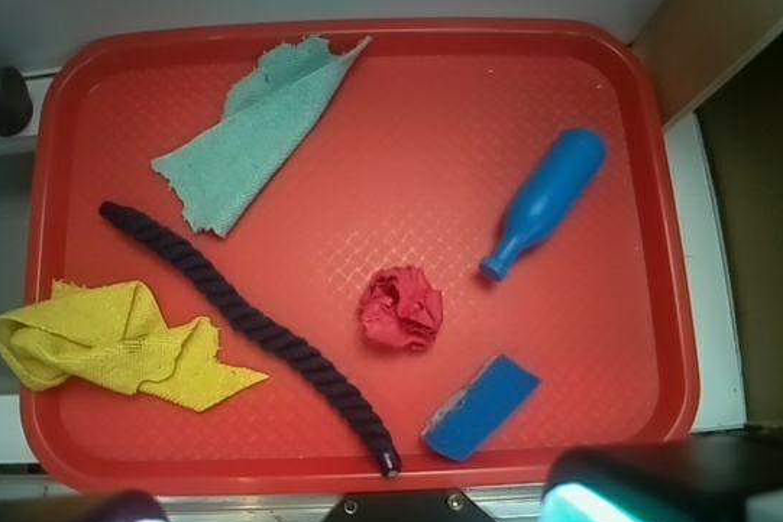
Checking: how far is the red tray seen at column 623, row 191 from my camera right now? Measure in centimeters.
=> Roughly 30.2 cm from the viewpoint.
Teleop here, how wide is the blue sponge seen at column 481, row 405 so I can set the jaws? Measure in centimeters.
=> Around 2.8 cm across.
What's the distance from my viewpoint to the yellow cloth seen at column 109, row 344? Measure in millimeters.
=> Looks like 263 mm.
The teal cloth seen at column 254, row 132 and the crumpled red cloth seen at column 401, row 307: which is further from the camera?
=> The farther one is the teal cloth.
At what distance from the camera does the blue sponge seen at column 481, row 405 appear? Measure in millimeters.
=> Estimated at 265 mm.
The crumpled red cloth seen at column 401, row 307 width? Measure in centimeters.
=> Something like 4.6 cm.
